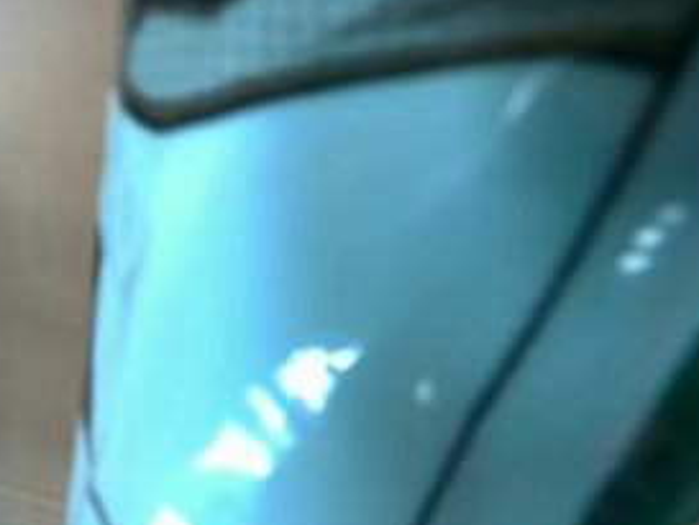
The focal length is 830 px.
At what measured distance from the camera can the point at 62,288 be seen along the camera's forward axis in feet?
1.016

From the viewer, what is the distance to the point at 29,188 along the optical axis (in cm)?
30.5

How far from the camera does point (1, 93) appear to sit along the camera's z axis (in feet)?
0.987

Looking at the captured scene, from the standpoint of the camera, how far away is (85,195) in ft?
1.002

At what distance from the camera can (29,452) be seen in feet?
1.043

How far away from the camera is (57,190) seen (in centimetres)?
30.5

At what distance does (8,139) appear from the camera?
30.3 cm
